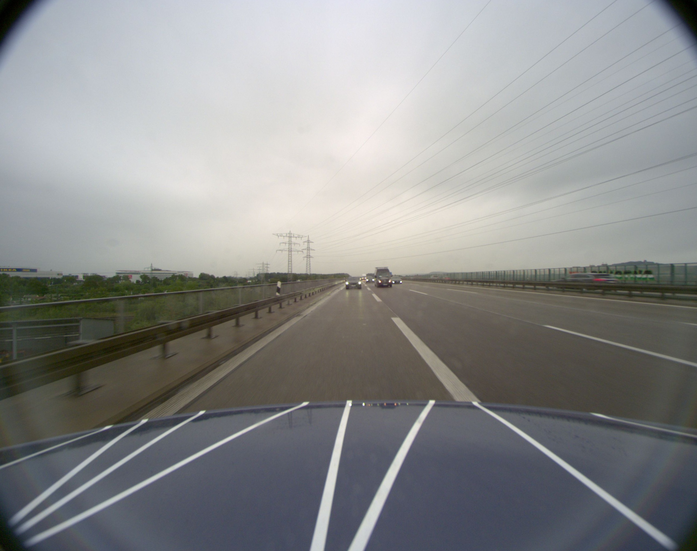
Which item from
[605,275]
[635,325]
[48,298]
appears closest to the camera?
[635,325]

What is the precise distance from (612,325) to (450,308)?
5536mm

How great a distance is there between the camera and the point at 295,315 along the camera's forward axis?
33.0 ft

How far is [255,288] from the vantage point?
10.2 m

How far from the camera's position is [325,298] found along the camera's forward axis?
17.6 m

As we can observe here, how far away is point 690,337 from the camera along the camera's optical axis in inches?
239

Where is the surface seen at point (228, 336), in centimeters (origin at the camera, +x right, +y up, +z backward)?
(-318, -152, -643)

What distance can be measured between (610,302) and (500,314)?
308 inches

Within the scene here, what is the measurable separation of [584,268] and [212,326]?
49660 millimetres

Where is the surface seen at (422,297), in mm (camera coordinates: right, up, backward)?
(5259, -1429, -17810)

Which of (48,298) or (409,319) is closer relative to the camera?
(409,319)

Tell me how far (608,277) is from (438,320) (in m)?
40.3

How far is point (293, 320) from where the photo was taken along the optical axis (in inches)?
373

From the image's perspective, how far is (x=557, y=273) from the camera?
4200 cm

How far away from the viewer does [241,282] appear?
186ft

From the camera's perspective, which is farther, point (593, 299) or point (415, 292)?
point (415, 292)

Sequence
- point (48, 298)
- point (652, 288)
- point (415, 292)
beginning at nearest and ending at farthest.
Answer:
point (652, 288) → point (415, 292) → point (48, 298)

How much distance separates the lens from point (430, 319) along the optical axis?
9439 mm

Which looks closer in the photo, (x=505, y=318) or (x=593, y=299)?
(x=505, y=318)

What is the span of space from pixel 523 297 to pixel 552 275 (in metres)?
36.2

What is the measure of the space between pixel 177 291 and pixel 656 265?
66.9 m

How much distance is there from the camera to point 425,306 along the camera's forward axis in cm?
1296

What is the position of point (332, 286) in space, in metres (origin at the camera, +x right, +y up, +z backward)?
(-2.28, -1.08, -32.91)
